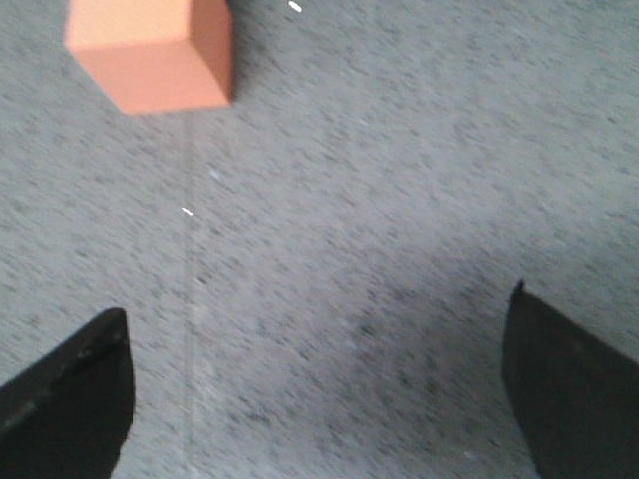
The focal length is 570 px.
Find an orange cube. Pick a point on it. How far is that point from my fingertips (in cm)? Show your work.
Where the fingertips would meet: at (321, 342), depth ≈ 11.7 cm
Orange cube: at (148, 22), depth ≈ 26.9 cm
Forward = object depth - fingertip depth = 26.9 - 11.7 = 15.2 cm
Right of the fingertips ≈ -7.7 cm
Down from the fingertips ≈ -10.8 cm
Distance = √(forward² + right² + down²) = √(15.2² + (-7.7)² + (-10.8)²) = 20.2 cm
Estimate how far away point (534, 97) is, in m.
0.30
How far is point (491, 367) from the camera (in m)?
0.25
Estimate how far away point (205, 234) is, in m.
0.29
